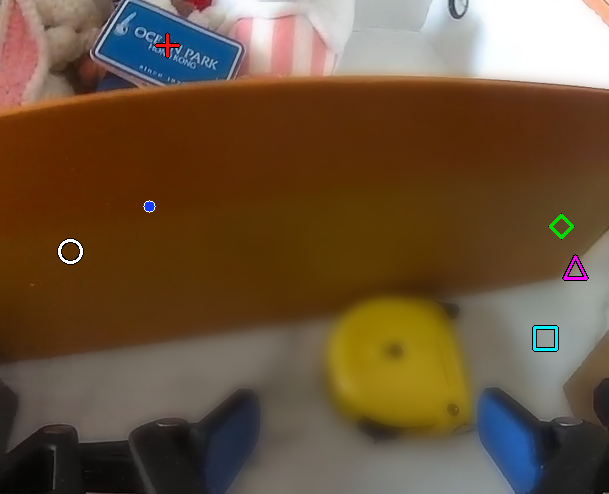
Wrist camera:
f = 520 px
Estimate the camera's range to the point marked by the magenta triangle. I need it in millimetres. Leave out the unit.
242

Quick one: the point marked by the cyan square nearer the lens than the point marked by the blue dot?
no

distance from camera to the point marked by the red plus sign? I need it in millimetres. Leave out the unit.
201

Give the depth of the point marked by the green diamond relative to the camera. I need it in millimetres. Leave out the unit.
191

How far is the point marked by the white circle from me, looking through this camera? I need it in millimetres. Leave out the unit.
134

